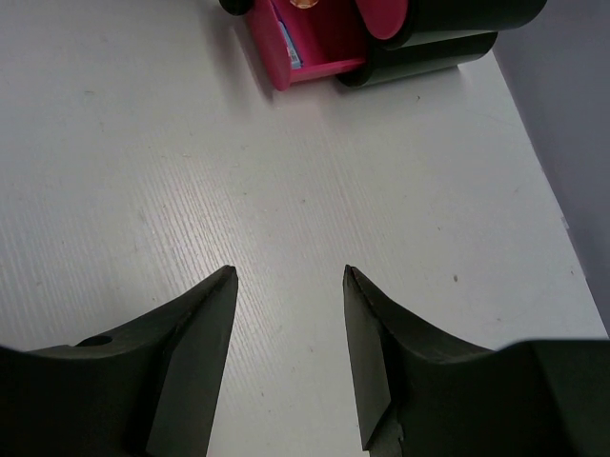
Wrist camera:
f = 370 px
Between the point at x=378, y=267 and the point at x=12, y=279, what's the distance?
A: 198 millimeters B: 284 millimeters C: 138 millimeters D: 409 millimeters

B

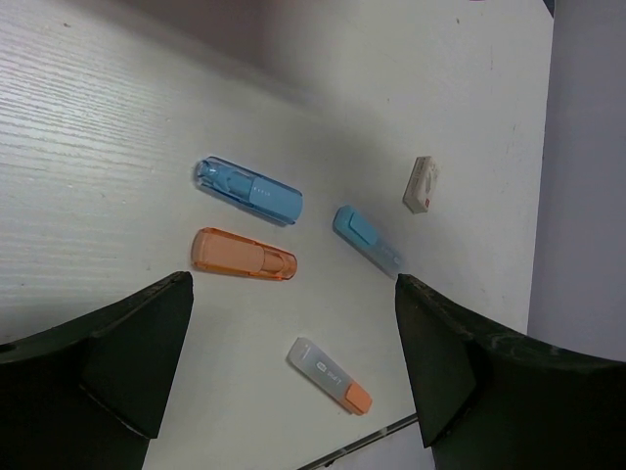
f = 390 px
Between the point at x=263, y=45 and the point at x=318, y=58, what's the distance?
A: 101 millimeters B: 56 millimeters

B

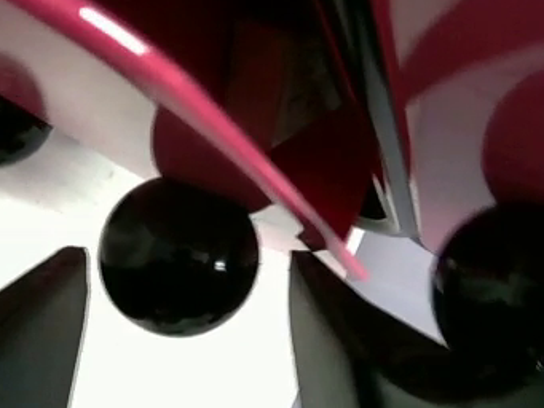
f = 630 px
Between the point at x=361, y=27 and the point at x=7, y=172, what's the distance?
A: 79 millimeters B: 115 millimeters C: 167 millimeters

C

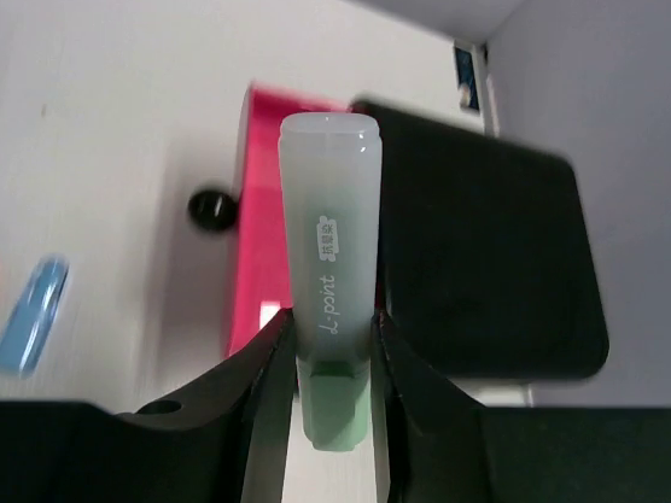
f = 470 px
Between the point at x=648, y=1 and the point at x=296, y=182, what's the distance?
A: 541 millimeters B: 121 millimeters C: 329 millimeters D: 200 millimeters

A

